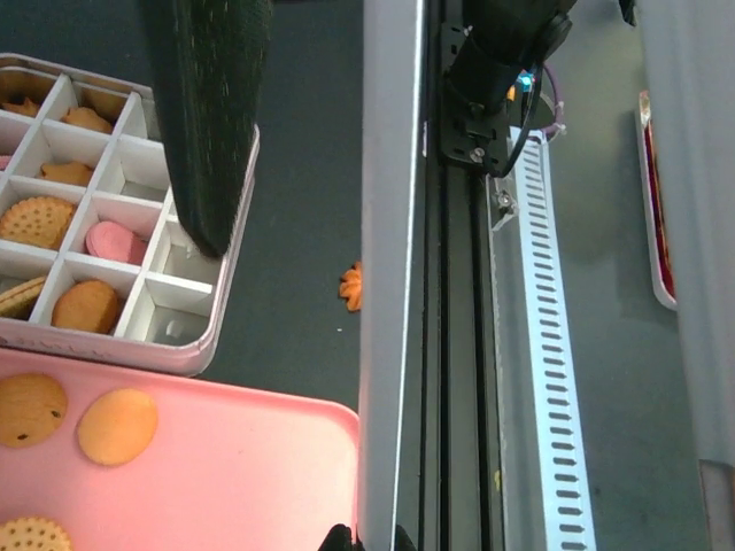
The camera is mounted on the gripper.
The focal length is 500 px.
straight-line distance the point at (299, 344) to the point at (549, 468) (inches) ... 8.0
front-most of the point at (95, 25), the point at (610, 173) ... point at (95, 25)
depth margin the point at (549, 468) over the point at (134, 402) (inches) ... 2.5
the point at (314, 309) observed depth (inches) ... 14.5
